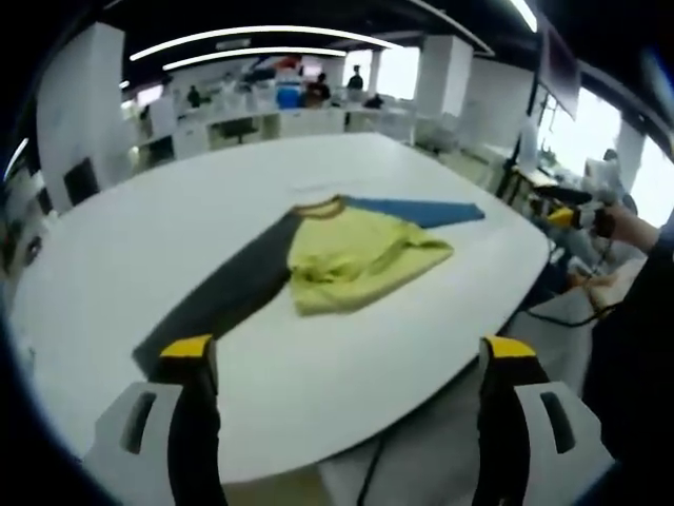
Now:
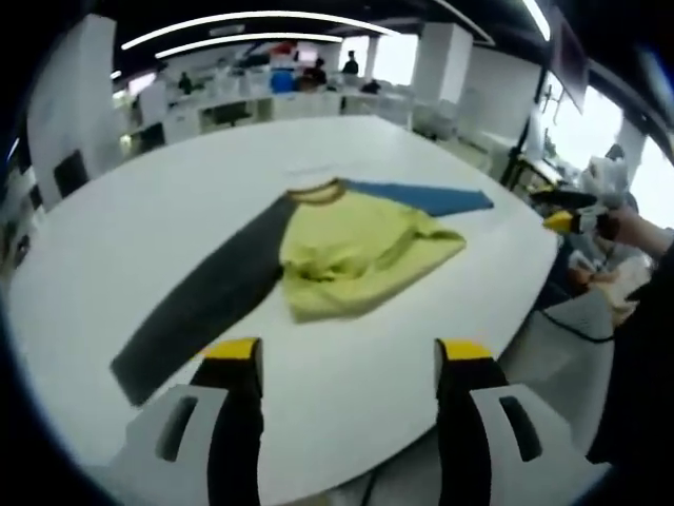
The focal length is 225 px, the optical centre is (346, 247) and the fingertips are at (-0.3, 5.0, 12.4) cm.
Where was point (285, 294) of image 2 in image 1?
[292, 293]
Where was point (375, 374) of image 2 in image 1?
[367, 359]
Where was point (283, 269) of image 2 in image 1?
[291, 272]
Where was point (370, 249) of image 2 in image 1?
[364, 256]
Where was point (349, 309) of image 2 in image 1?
[345, 305]
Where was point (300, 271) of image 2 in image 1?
[305, 274]
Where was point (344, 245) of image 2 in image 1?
[343, 253]
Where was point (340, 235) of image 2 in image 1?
[339, 244]
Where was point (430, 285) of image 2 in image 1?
[417, 287]
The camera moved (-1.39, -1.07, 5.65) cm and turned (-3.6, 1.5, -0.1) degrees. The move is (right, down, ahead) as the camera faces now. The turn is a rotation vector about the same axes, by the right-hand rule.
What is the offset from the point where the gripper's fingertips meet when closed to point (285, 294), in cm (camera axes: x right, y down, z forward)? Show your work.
Same point in image 1: (292, 293)
Lens distortion: small
Corrected for the turn = (292, 293) rotated by (3.6, -1.5, 0.1) degrees = (286, 279)
Parallax in y = 279 - 294 = -15 px
Pixels from centre = 279 - 247 = 32 px
Depth = (focal length * move down - pixels from centre * move ahead) / parallax = (225 * (-1.07) - 32 * 5.65) / (-15) = (-240.75 - 180.8) / (-15) = -421.55 / (-15) = 28.1 cm
Right of the camera ~ -7.8 cm
Down from the camera ~ 6.2 cm
From the fingertips = (right, down, depth) - fingertips = (-7.8, 6.2, 28.1) - (-0.3, 5.0, 12.4) = (-7.5, 1.2, 15.7) cm
Between the fingers? no
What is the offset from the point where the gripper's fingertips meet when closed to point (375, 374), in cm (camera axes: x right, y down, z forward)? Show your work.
Same point in image 1: (367, 359)
Lens distortion: too large to triangulate
Estimated depth ~ 22.6 cm
Right of the camera ~ 3.4 cm
Down from the camera ~ 14.6 cm
From the fingertips = (right, down, depth) - fingertips = (3.4, 14.6, 22.6) - (-0.3, 5.0, 12.4) = (3.7, 9.6, 10.2) cm
Between the fingers? no
